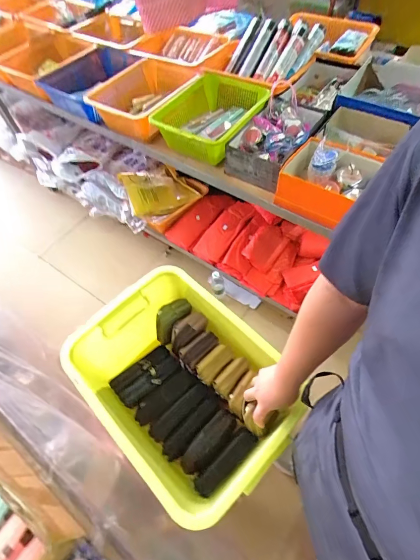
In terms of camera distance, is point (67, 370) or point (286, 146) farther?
point (286, 146)

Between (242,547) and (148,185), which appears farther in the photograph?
(148,185)

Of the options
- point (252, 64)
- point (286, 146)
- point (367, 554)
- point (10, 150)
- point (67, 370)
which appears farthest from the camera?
point (10, 150)

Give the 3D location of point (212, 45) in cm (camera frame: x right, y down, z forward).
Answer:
(1.2, -95.6, 129.3)

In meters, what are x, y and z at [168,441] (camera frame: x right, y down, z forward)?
(-0.104, 0.406, 0.792)

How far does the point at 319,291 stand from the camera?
47.1cm

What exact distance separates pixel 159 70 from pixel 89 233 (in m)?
1.02

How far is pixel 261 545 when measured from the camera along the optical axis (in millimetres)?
1040

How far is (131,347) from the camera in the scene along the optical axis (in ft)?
3.17

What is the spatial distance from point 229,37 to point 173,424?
147.2 cm

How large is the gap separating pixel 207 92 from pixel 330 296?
109.6cm

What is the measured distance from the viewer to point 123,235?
1.96 meters

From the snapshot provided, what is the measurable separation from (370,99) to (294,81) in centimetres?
27.4

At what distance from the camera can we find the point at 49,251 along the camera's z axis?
74.73 inches

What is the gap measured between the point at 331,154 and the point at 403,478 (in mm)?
841

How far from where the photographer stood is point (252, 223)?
1.51 meters

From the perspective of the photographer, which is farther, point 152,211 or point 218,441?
point 152,211

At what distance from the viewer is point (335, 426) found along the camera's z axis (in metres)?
0.39

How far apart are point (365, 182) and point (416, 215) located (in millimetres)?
749

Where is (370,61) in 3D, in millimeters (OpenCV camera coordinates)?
(565, -769, 1113)

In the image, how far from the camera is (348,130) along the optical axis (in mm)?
978

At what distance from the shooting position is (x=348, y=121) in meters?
0.99

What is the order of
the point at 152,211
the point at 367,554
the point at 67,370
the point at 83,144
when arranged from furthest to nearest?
1. the point at 83,144
2. the point at 152,211
3. the point at 67,370
4. the point at 367,554
